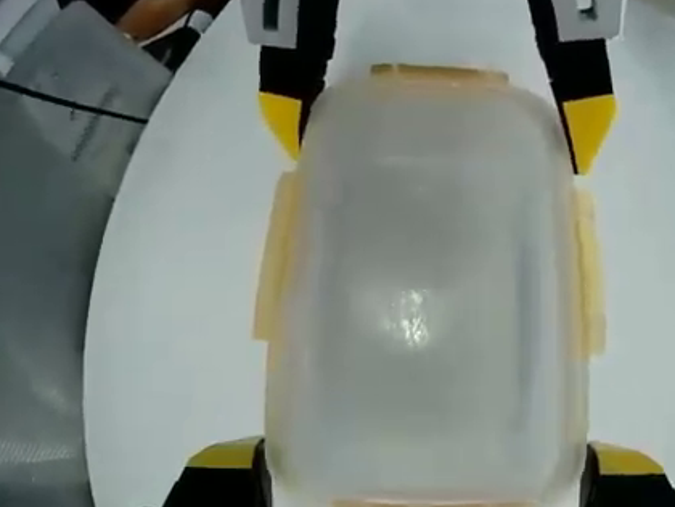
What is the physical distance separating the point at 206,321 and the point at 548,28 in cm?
21.3

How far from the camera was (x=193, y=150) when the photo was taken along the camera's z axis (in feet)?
0.793

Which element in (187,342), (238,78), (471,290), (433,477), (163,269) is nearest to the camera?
(433,477)

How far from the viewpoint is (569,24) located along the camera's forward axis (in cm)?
6.9

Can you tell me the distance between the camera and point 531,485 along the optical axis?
9.2cm

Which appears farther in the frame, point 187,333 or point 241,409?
point 187,333

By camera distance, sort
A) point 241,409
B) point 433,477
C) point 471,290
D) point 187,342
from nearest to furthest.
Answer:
point 433,477
point 471,290
point 241,409
point 187,342

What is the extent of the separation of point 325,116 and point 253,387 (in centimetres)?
13.9

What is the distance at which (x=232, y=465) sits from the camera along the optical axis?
0.081m

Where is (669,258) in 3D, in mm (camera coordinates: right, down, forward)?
(210, -5, 141)

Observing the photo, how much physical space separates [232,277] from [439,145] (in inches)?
5.30

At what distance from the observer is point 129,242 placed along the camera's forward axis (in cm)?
23.0

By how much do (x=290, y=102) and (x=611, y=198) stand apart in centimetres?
19.6

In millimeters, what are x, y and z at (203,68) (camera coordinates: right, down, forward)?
(-143, -184, 285)

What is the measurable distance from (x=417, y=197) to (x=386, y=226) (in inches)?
0.73

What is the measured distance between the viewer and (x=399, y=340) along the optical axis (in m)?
0.130

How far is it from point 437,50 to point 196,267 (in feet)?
0.774

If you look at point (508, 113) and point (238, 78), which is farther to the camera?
point (238, 78)

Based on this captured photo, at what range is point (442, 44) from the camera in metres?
0.232

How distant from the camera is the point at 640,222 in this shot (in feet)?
0.505

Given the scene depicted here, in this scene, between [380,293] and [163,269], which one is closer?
[380,293]

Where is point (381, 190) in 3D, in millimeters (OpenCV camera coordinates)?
(19, -28, 148)

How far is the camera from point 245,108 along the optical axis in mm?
244
